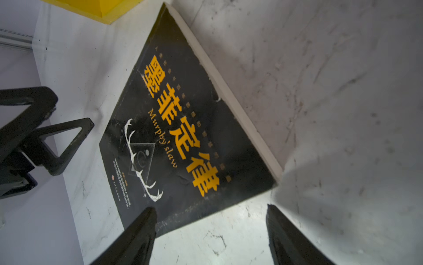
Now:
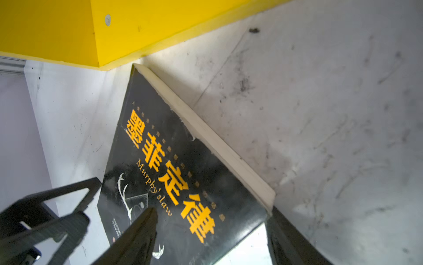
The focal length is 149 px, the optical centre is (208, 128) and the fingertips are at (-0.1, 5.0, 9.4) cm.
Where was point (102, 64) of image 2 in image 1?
[105, 13]
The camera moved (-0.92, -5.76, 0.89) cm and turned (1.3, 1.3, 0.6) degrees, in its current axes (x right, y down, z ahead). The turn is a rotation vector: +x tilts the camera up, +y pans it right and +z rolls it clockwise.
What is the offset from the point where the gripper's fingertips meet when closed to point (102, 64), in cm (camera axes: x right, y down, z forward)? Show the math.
In image 1: (105, 13)
Lens distortion: small
Without the rotation = (105, 13) rotated by (-1.3, -1.3, -0.6) degrees = (101, 18)
Parallax in y = 18 - 64 = -46 px
Pixels from centre = 18 - 128 = -110 px
Depth = (focal length * move down - pixels from centre * move ahead) / parallax = (149 * (-5.76) - (-110) * 0.89) / (-46) = (-858.24 - (-97.9)) / (-46) = -760.34 / (-46) = 16.5 cm
Right of the camera ≈ -11.8 cm
Down from the camera ≈ -6.7 cm
From the fingertips = (right, down, depth) - fingertips = (-11.8, -6.7, 16.5) - (-0.1, 5.0, 9.4) = (-11.7, -11.7, 7.1) cm
Is that point where the fingertips would close? no
